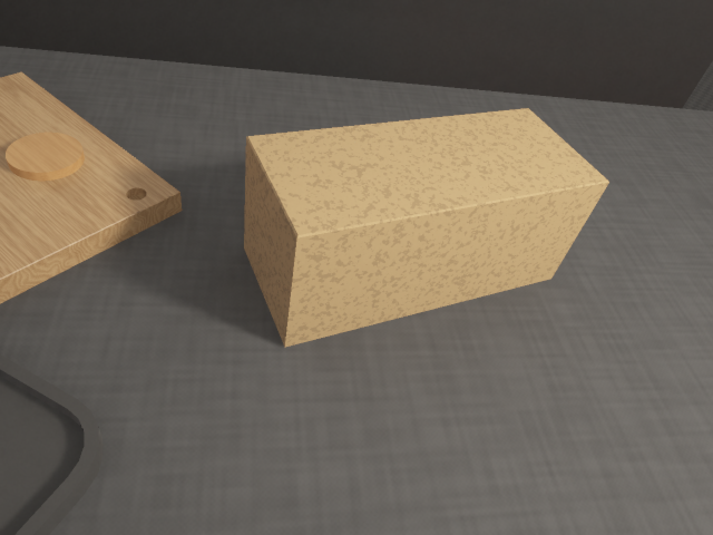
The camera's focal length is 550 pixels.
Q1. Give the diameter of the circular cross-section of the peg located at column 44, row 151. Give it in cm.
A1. 4

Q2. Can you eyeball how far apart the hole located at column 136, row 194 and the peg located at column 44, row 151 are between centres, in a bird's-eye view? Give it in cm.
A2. 6

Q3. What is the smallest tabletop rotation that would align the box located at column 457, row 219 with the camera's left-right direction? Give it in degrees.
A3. 24

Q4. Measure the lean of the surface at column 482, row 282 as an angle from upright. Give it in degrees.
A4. 0

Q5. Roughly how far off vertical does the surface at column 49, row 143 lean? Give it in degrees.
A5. 90

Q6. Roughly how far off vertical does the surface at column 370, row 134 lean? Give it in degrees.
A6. 90

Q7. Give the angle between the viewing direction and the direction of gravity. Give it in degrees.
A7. 45

